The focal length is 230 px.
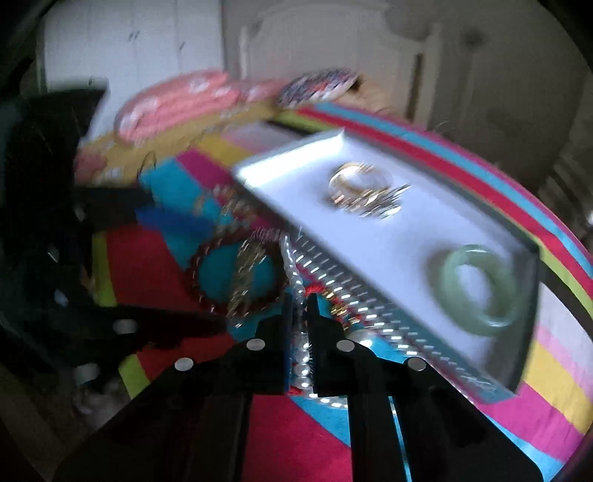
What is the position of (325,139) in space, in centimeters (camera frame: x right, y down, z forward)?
(3.4, -13.4, 26.9)

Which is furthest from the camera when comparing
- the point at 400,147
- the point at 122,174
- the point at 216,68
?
the point at 216,68

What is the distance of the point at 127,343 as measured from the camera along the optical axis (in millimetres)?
71

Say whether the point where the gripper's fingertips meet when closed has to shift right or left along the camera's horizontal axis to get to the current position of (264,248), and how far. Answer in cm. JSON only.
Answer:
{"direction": "left", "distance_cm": 2.8}

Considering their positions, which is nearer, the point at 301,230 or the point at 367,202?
the point at 301,230

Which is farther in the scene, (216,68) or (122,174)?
(216,68)

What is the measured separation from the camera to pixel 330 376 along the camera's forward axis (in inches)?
2.73

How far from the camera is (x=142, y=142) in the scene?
825 millimetres

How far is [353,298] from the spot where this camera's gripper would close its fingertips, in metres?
0.034

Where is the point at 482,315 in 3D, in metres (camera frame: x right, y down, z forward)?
(0.123, 0.047, 0.110)

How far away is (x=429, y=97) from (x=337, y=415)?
1.161 metres

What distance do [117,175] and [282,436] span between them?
91.4cm

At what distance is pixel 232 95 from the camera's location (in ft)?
3.494

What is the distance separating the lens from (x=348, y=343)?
8.1 cm

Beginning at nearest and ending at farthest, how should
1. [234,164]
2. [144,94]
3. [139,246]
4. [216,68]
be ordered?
[139,246] < [234,164] < [144,94] < [216,68]

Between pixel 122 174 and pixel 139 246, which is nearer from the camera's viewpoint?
pixel 139 246

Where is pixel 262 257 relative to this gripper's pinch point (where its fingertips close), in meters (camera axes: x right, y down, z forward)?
(-0.028, -0.027, 0.043)

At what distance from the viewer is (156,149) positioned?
29.34 inches

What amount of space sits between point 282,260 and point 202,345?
0.083 m

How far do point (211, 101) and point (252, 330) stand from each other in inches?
50.61

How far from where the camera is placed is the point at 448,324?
5.03 inches

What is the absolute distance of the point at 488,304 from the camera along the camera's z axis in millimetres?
133

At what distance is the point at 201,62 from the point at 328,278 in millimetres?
2385

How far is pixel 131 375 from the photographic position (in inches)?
4.16

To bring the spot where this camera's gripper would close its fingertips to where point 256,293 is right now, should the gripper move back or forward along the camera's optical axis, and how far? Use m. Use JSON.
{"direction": "forward", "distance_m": 0.024}

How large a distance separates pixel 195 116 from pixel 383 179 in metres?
1.154

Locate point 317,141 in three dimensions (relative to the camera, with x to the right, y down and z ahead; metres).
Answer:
(0.024, -0.128, 0.263)
